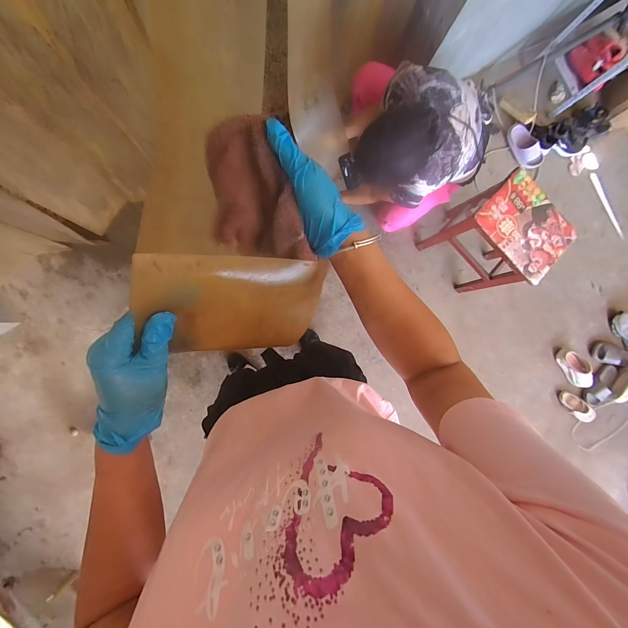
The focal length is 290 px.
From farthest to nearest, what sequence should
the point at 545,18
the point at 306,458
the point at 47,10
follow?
1. the point at 545,18
2. the point at 47,10
3. the point at 306,458

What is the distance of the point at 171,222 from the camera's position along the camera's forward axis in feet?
1.629

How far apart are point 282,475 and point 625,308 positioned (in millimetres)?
2338

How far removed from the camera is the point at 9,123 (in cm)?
73.5

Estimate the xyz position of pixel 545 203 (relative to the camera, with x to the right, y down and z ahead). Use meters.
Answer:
(0.885, -0.422, 1.118)

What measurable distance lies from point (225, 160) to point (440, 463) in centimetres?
32.9

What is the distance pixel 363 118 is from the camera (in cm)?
111.4

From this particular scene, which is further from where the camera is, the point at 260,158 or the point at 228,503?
the point at 260,158

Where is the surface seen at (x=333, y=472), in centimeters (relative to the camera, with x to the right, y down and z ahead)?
(1.6, 12.9, 23.8)

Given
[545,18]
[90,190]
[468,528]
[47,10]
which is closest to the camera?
[468,528]

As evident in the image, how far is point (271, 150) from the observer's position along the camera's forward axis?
0.276 m

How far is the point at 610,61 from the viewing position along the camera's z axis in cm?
137.7

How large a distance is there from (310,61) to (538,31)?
59.08 inches

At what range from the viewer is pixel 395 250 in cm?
155.1

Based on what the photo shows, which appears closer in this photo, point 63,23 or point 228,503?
point 228,503

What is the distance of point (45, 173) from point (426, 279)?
61.65 inches

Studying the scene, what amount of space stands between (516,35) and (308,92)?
1188 millimetres

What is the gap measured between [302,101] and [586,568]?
50.85 inches

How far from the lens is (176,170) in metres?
0.555

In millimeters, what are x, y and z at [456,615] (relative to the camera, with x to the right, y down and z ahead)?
(76, 161, 156)

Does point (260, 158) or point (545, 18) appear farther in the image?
point (545, 18)

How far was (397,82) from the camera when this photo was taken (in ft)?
2.894

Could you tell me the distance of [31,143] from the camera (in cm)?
80.8
